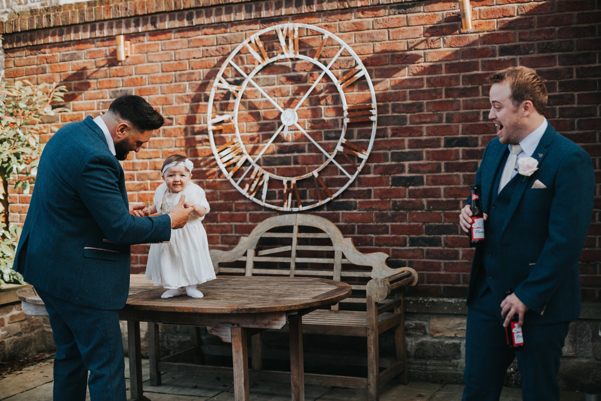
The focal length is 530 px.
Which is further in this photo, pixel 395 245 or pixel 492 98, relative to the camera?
pixel 395 245

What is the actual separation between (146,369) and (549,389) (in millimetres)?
3446

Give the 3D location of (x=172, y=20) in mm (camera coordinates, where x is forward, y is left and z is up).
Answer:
(4699, 1133, 1593)

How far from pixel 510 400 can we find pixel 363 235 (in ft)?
5.13

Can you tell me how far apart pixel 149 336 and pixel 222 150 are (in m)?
1.65

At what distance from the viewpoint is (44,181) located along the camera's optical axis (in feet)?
8.38

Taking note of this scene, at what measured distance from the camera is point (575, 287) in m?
2.20

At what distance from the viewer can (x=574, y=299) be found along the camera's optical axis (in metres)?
2.19

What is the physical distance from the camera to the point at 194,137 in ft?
15.5

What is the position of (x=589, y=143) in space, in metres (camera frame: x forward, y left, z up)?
(3.74, -2.04, 0.40)

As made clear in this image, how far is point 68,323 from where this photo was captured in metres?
2.57

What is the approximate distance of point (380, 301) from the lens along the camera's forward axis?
3461 mm

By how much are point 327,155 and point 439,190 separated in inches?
36.4

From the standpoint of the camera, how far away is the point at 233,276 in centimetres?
413

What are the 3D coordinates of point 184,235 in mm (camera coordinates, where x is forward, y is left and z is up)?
(2959, 648, -195)

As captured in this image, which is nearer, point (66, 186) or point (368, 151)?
point (66, 186)

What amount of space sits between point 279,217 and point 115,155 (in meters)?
1.85

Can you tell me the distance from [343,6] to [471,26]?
1.00 meters

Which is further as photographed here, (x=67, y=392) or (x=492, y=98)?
(x=67, y=392)

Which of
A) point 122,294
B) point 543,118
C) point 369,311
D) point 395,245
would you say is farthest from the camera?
point 395,245

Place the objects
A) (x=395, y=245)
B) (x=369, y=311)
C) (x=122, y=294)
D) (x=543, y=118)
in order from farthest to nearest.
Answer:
(x=395, y=245) > (x=369, y=311) > (x=122, y=294) > (x=543, y=118)

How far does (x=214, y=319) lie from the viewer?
2824 mm

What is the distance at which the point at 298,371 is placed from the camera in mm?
3076
